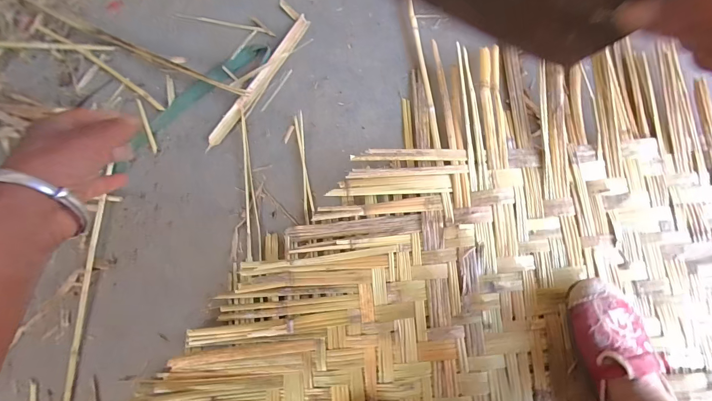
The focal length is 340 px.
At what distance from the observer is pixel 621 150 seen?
1.605 ft

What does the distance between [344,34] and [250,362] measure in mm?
493

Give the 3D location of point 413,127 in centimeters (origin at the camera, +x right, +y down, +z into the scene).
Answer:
(8.6, -10.7, 50.5)

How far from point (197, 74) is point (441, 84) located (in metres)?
0.361

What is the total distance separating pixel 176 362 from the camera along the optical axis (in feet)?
1.474

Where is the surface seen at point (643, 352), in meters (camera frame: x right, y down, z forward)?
(0.337, 0.177, 0.382)

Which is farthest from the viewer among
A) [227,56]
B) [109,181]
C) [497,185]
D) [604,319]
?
[227,56]

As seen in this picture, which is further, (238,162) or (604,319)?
(238,162)

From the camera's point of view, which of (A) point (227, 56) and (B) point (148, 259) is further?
(A) point (227, 56)

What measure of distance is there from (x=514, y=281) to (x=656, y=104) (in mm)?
344

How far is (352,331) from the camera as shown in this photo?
1.483 feet

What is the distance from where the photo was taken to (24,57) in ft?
1.727

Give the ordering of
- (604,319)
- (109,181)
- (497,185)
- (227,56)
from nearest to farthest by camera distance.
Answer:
(109,181), (604,319), (497,185), (227,56)

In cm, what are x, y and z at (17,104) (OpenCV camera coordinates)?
(-47.3, -13.3, 50.3)

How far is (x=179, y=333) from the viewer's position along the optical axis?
0.467m

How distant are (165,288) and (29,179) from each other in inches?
10.97

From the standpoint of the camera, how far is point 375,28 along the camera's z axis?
0.544 m

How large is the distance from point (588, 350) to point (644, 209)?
224mm

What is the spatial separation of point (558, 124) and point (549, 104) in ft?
0.110

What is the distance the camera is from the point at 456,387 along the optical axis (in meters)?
0.432

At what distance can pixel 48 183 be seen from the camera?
0.237 metres

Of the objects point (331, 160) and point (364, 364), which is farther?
point (331, 160)

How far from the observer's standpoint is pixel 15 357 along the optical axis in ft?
1.502
